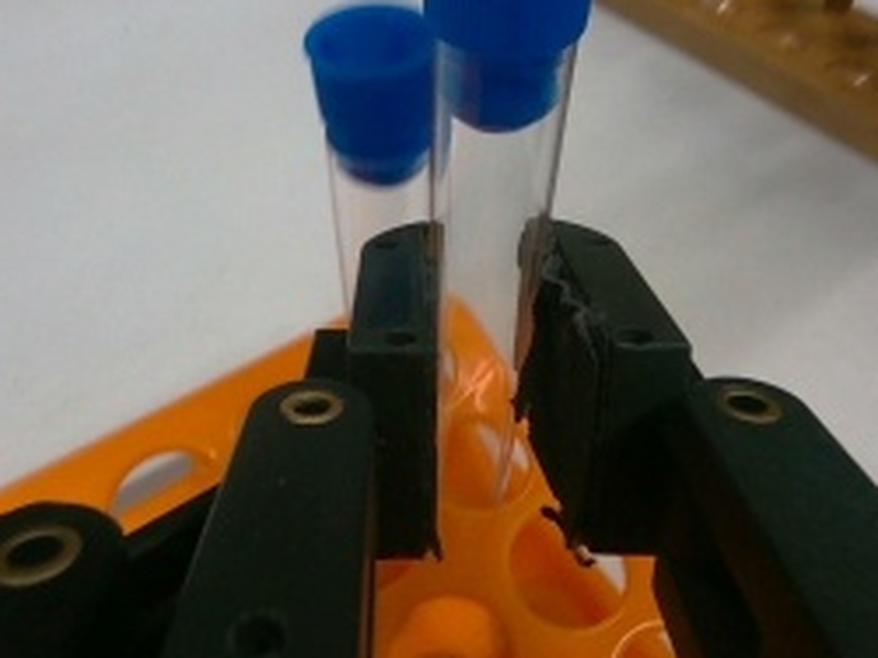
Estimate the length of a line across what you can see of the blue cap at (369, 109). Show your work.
True size ≈ 2.0 cm
Endpoints: (369, 5), (369, 180)
Size in the image = 180 - 5 = 175 px
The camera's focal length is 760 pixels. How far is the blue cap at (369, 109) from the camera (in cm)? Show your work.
Distance = focal length * true size / size in the image = 760 * 2.0 / 175 = 8.7 cm
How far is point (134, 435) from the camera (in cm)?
12.8
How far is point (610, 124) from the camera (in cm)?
27.2
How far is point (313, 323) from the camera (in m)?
0.207
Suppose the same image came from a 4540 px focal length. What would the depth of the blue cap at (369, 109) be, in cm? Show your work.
Distance = focal length * true size / size in the image = 4540 * 2.0 / 175 = 51.9 cm
